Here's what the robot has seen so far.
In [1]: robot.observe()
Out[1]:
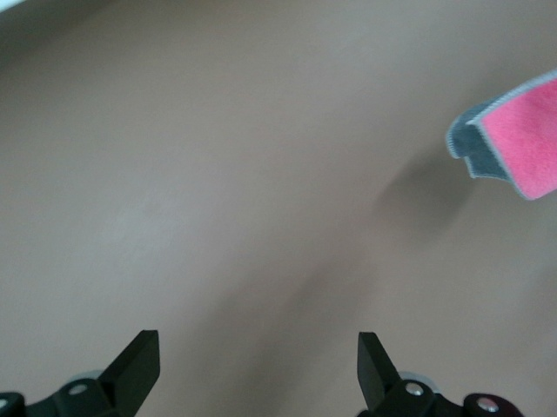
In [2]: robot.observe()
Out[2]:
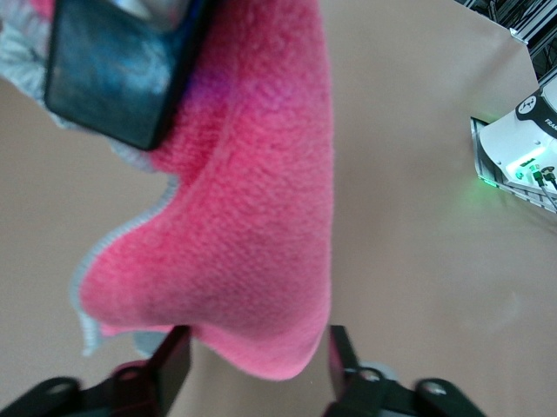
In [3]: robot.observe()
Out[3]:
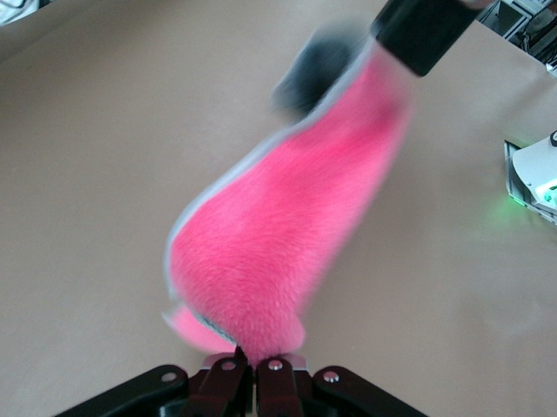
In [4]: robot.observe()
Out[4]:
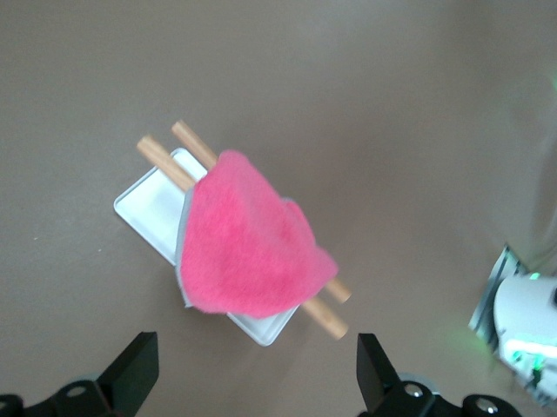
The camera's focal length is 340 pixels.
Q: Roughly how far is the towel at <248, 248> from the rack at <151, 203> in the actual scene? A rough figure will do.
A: 6 inches
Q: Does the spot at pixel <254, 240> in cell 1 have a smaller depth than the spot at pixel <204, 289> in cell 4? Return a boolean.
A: false
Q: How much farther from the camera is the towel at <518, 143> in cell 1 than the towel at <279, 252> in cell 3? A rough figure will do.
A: 5 inches
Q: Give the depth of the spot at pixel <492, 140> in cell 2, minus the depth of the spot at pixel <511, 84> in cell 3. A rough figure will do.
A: -12 inches
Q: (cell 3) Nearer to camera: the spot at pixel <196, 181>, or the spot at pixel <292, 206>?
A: the spot at pixel <292, 206>
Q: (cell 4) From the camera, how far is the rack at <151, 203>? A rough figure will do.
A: 15 inches
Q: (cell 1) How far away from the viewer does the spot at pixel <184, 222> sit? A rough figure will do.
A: 17 inches
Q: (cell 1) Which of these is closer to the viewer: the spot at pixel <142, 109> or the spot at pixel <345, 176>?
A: the spot at pixel <142, 109>
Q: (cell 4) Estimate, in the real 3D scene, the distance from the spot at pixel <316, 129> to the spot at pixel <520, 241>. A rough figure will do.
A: 19 inches
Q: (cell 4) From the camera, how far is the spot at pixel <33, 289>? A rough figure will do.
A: 12 inches
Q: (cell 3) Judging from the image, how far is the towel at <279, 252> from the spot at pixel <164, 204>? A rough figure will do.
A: 13 inches
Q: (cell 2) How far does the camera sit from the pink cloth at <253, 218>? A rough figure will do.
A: 3 inches
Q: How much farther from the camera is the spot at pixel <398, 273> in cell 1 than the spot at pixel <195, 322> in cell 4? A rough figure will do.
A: 5 inches
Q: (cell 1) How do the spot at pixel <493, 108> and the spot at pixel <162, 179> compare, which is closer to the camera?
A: the spot at pixel <493, 108>
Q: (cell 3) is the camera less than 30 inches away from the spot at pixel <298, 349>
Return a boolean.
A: true
